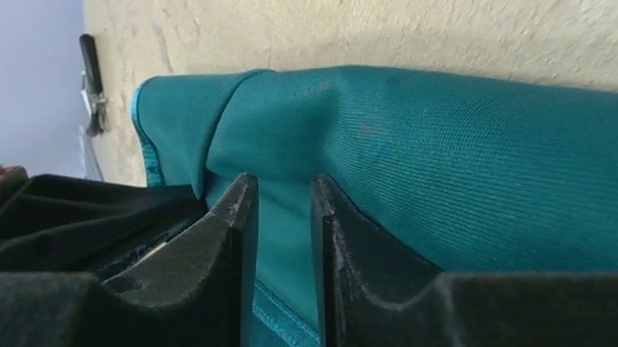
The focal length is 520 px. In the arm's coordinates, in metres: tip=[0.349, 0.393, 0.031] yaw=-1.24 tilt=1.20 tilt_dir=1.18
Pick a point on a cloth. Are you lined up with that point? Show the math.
Cloth: pixel (518, 175)
Spot straight below the gripper: (306, 179)
Error right in the picture ≈ 0.070 m
Error up in the picture ≈ 0.022 m
Picture right, in the arm's axes = (cos(yaw), sin(yaw)) = (cos(-1.24), sin(-1.24)) = (0.325, -0.946)
Picture up, in the arm's axes = (-sin(yaw), cos(yaw)) = (0.946, 0.325)
Move = error right × picture right + error up × picture up = 0.070 × (0.325, -0.946) + 0.022 × (0.946, 0.325) = (0.044, -0.059) m
Target = tip + move = (0.349, 0.393) + (0.044, -0.059) = (0.393, 0.334) m
Length of the move = √(0.044² + (-0.059)²) = 0.074 m
Lined up (within 0.02 m)? 0.074 ≥ 0.02, so no
